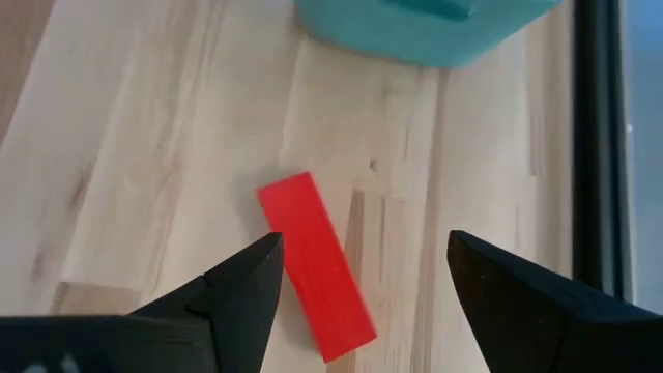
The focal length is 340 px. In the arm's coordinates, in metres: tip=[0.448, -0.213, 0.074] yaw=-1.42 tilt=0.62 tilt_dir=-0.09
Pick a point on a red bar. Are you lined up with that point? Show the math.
Red bar: at (316, 268)
Going straight down, the gripper lands at: (338, 252)
Offset right in the image ≈ -0.010 m
Offset up in the image ≈ -0.008 m
Image right, in the arm's axes = (cos(yaw), sin(yaw)) = (cos(-1.42), sin(-1.42)) = (0.150, -0.989)
Image up, in the arm's axes = (-sin(yaw), cos(yaw)) = (0.989, 0.150)
Move = offset right × image right + offset up × image up = -0.010 × (0.150, -0.989) + (-0.008) × (0.989, 0.150) = (-0.009, 0.009) m
Target = tip + move = (0.448, -0.213) + (-0.009, 0.009) = (0.439, -0.204) m
Length of the move = √((-0.009)² + 0.009²) = 0.013 m
Lined up (within 0.02 m)? 0.013 < 0.02, so yes
